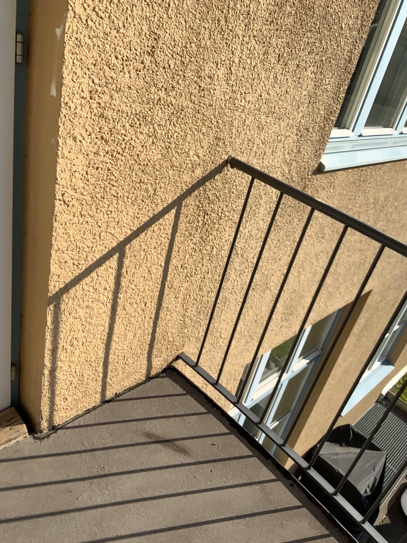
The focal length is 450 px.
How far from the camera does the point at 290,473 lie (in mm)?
1784

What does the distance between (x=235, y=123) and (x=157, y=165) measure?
361 mm

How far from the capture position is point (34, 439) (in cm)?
169

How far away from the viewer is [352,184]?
2521 millimetres

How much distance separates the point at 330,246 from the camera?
2.67m

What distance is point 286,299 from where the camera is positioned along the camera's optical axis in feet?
9.50

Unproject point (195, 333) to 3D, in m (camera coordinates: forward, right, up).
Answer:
(2.16, -0.04, -0.30)

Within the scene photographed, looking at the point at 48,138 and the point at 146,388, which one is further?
the point at 146,388

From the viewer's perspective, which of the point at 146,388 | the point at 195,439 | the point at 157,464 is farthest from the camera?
the point at 146,388

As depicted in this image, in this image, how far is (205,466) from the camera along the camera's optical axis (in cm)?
173

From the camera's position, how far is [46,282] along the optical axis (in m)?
1.39

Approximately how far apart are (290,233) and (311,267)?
44 cm

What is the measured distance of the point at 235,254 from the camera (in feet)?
6.78

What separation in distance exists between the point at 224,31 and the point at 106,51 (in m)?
0.42

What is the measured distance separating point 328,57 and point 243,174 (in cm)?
57

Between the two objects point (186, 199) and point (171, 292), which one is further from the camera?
point (171, 292)

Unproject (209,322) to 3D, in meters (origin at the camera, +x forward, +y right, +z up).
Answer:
(2.21, 0.03, -0.26)

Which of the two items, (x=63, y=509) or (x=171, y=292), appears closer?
(x=63, y=509)

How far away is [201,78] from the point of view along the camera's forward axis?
1.39 metres

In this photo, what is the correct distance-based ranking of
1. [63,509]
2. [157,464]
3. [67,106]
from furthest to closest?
[157,464]
[63,509]
[67,106]

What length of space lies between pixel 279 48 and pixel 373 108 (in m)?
1.22

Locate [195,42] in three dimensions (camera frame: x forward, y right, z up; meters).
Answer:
(1.30, -0.03, 0.65)

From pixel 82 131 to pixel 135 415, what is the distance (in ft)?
3.86
